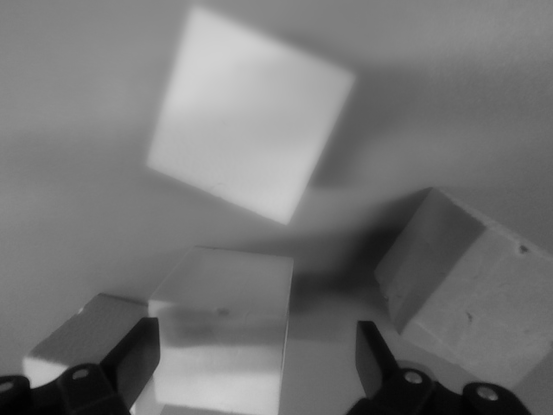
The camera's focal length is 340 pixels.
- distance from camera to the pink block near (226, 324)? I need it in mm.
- 148 mm
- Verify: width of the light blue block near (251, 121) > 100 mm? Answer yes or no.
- no
